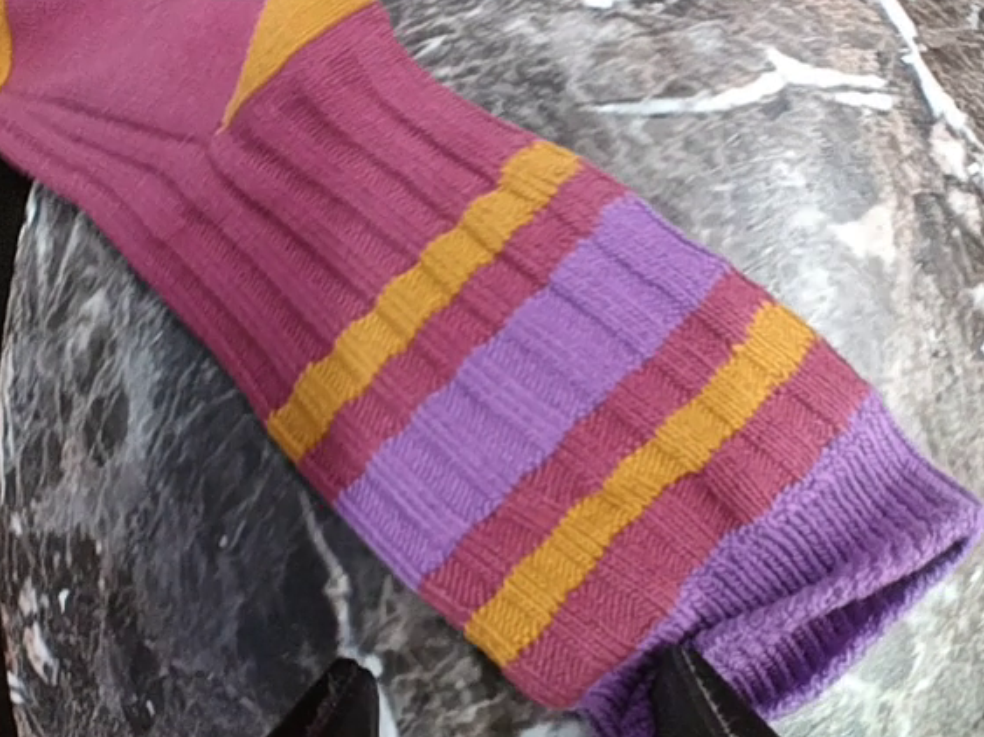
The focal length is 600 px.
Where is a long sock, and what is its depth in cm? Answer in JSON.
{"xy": [575, 427], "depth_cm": 9.8}
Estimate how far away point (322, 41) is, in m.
0.11
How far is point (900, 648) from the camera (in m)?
0.09
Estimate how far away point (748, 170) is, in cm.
10.9
